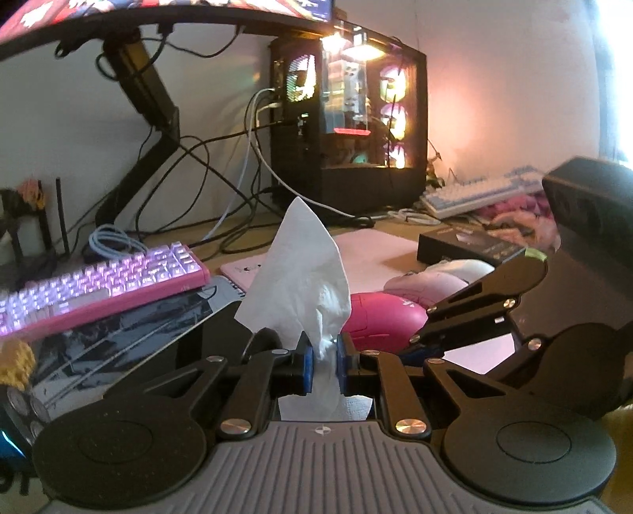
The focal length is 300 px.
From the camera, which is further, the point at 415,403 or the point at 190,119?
the point at 190,119

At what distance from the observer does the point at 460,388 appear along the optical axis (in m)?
0.08

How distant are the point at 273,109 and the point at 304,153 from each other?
16.0 cm

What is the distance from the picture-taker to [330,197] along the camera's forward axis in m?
0.58

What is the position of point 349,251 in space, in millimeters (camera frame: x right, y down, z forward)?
(37, -30, 442)

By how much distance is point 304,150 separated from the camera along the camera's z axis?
1.875 ft

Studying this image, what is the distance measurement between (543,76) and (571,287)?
92.6cm

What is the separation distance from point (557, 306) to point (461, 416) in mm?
107

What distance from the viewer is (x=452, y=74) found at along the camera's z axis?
2.611 feet

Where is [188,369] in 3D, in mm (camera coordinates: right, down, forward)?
(-44, 32, 85)

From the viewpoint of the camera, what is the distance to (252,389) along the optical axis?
0.256 ft

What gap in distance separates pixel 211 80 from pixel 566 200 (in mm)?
685

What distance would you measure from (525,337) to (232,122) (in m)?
0.68

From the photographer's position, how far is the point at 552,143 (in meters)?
0.62

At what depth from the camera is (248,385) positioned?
0.262ft

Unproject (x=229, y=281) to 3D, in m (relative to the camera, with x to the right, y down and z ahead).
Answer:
(-0.115, 0.012, 0.344)

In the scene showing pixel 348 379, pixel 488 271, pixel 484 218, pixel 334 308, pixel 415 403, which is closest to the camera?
pixel 415 403

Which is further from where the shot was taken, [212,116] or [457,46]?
[457,46]

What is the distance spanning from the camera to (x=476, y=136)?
80.9 centimetres

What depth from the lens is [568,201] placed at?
114 mm

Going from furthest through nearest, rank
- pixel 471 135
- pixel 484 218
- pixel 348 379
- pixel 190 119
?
pixel 471 135, pixel 484 218, pixel 190 119, pixel 348 379

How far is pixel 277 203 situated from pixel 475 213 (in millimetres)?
478

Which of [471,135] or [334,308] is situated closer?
[334,308]
